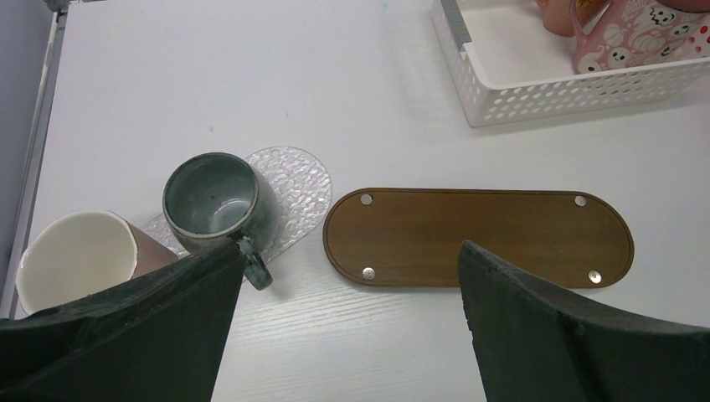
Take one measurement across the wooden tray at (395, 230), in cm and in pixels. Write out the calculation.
Real size ≈ 30.6 cm
Edges: (323, 236), (631, 239)
Size in pixels = sqrt((631 - 323)^2 + (239 - 236)^2) = 308 px
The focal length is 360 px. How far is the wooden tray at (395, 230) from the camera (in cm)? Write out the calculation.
Distance = focal length * real size / size in pixels = 360 * 30.6 / 308 = 35.8 cm
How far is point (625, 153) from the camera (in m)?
0.426
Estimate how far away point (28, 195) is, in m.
0.417
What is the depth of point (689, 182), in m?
0.413
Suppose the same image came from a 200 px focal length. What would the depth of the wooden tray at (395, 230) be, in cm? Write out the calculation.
Distance = focal length * real size / size in pixels = 200 * 30.6 / 308 = 19.9 cm
